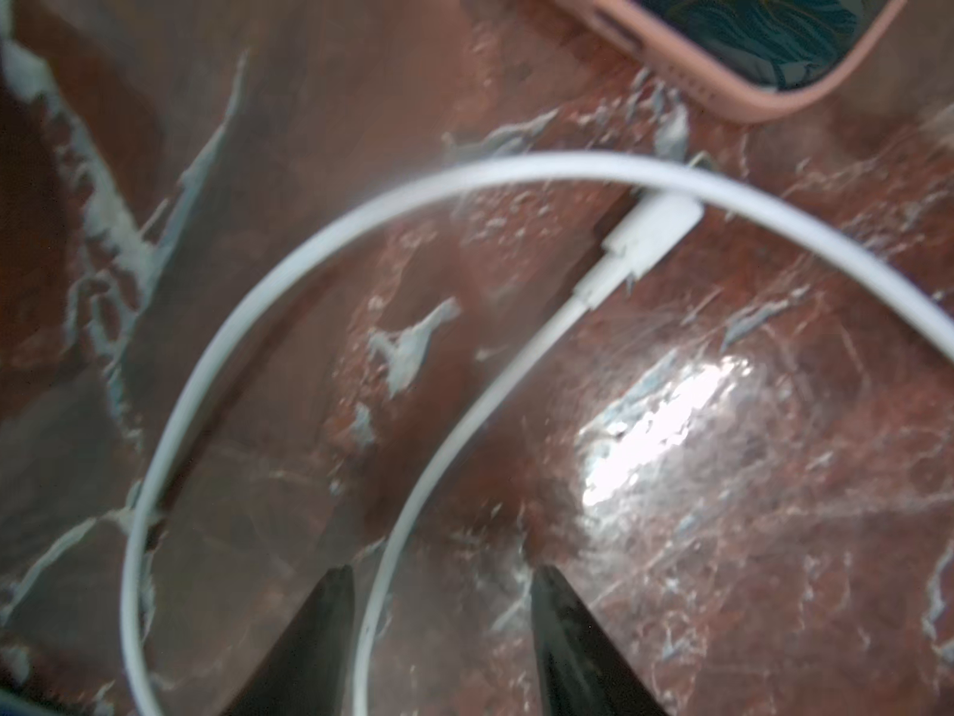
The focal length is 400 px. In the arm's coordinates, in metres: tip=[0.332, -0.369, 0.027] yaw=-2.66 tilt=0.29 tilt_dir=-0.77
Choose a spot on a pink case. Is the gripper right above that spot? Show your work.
Pink case: at (685, 61)
Where the gripper would land: (443, 553)
Error right in the image ≈ 0.043 m
Error up in the image ≈ 0.101 m
Image right, in the arm's axes = (cos(yaw), sin(yaw)) = (cos(-2.66), sin(-2.66)) = (-0.886, -0.463)
Image up, in the arm's axes = (-sin(yaw), cos(yaw)) = (0.463, -0.886)
Move = error right × image right + error up × image up = 0.043 × (-0.886, -0.463) + 0.101 × (0.463, -0.886) = (0.009, -0.109) m
Goal = tip + move = (0.332, -0.369) + (0.009, -0.109) = (0.341, -0.478) m
Distance to move = √(0.009² + (-0.109)²) = 0.109 m
Lined up (within 0.02 m)? 0.109 ≥ 0.02, so no
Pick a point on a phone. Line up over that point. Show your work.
Phone: at (756, 55)
Where the gripper would land: (443, 553)
Error right in the image ≈ 0.054 m
Error up in the image ≈ 0.101 m
Image right, in the arm's axes = (cos(yaw), sin(yaw)) = (cos(-2.66), sin(-2.66)) = (-0.886, -0.463)
Image up, in the arm's axes = (-sin(yaw), cos(yaw)) = (0.463, -0.886)
Move = error right × image right + error up × image up = 0.054 × (-0.886, -0.463) + 0.101 × (0.463, -0.886) = (-0.001, -0.114) m
Goal = tip + move = (0.332, -0.369) + (-0.001, -0.114) = (0.331, -0.483) m
Distance to move = √((-0.001)² + (-0.114)²) = 0.114 m
Lined up before the move (within 0.02 m)? 0.114 ≥ 0.02, so no
